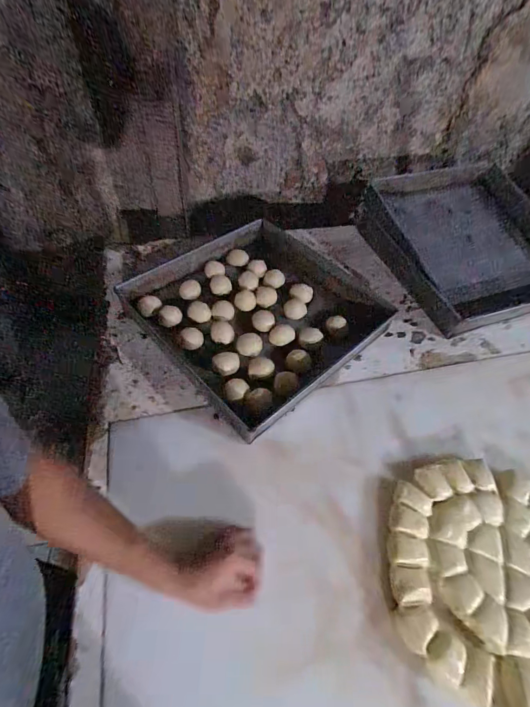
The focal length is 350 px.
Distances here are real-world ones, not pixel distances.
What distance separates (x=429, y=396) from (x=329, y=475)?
0.844 ft

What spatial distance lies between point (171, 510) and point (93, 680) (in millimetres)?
197

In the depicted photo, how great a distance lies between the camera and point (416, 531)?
49.3 cm

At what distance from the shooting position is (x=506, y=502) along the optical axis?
52.7 cm

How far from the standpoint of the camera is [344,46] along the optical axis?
87.1 centimetres

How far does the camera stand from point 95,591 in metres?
0.442

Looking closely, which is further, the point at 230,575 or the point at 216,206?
the point at 216,206

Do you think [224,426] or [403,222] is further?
[403,222]

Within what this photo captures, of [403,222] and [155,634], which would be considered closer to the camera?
[155,634]

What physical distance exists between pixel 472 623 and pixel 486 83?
1.179 m

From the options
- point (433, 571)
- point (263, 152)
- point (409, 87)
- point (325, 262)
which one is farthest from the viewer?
point (263, 152)

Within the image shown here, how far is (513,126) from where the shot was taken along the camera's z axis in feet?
3.304

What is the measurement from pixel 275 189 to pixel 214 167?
8.38 inches

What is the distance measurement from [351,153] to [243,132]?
0.348 m

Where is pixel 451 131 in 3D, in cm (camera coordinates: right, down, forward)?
(54.0, -64.3, 102.5)

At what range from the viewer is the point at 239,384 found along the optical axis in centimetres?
61.2

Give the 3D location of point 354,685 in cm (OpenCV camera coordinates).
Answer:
(10.4, 38.3, 40.8)

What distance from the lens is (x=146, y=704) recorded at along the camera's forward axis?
0.395 metres

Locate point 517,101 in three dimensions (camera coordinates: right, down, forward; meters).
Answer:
(0.670, -0.668, 0.941)

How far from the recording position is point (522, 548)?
491 millimetres

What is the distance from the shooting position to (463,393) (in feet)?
2.190

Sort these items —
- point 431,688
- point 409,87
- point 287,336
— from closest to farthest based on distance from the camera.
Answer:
point 431,688 < point 287,336 < point 409,87

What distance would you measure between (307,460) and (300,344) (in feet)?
0.751
